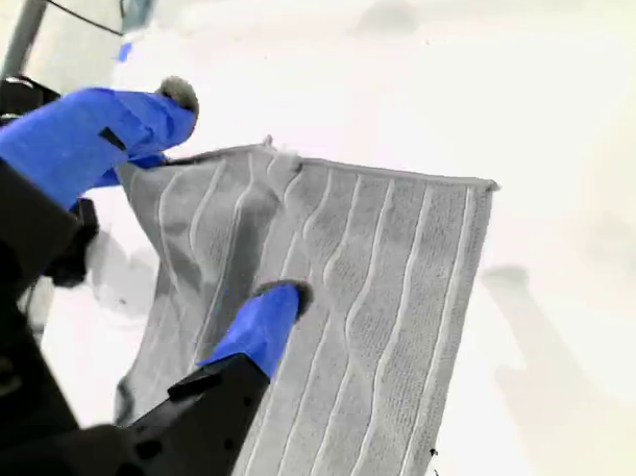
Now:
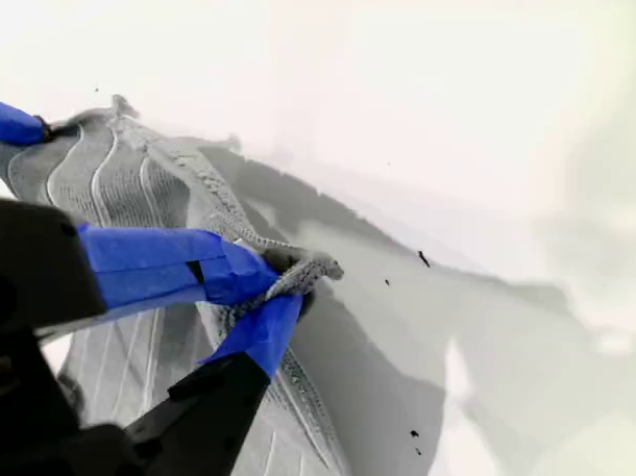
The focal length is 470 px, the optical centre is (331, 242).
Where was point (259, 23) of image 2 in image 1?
[351, 78]
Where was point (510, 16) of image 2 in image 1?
[559, 53]
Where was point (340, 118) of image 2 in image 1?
[406, 147]
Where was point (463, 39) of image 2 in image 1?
[517, 74]
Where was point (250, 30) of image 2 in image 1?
[344, 84]
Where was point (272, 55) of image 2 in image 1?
[358, 101]
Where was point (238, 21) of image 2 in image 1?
[336, 78]
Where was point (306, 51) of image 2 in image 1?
[385, 96]
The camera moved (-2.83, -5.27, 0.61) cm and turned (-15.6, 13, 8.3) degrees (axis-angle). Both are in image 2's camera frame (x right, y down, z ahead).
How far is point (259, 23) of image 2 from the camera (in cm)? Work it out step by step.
Match in image 1: (351, 78)
Lens distortion: small
Corrected for the turn = (351, 78) rotated by (15.6, -13, -8.3) degrees = (199, -85)
Shift in y = -85 - 23 = -108 px
Pixels from centre = -85 - 242 = -327 px
Depth = (focal length × move down - pixels from centre × move ahead) / shift = (470 × (-5.27) - (-327) × 0.61) / (-108) = (-2476.9 - (-199.47)) / (-108) = -2277.43 / (-108) = 21.1 cm
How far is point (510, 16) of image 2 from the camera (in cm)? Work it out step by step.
Match in image 1: (559, 53)
Lens distortion: small
Corrected for the turn = (559, 53) rotated by (15.6, -13, -8.3) degrees = (424, -123)
Shift in y = -123 - 16 = -139 px
Pixels from centre = -123 - 242 = -365 px
Depth = (focal length × move down - pixels from centre × move ahead) / shift = (470 × (-5.27) - (-365) × 0.61) / (-139) = (-2476.9 - (-222.65)) / (-139) = -2254.25 / (-139) = 16.2 cm
